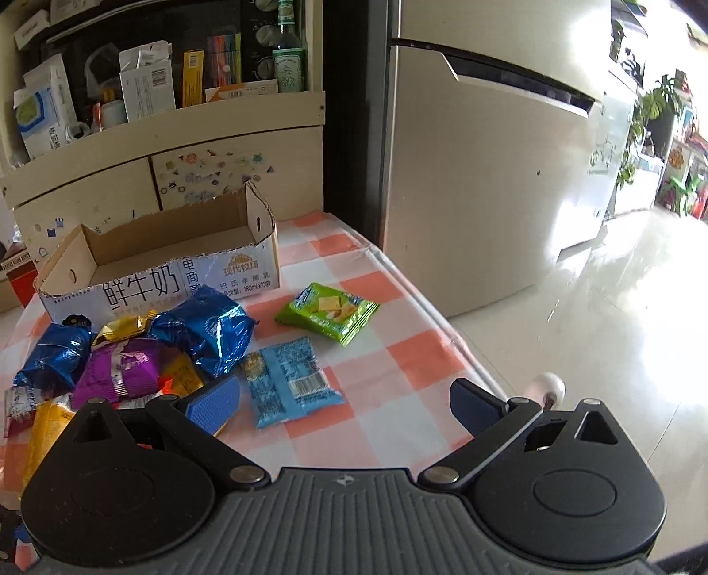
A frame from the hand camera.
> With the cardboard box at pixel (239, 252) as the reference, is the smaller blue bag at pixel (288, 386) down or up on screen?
down
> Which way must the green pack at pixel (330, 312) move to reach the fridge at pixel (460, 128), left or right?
right
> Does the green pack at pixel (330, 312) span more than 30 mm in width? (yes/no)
yes
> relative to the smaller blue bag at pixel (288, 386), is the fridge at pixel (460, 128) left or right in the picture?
right
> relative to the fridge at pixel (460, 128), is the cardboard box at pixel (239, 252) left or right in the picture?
left
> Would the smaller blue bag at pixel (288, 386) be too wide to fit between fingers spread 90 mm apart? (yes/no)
no
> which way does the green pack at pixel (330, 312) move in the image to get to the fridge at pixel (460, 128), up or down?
up
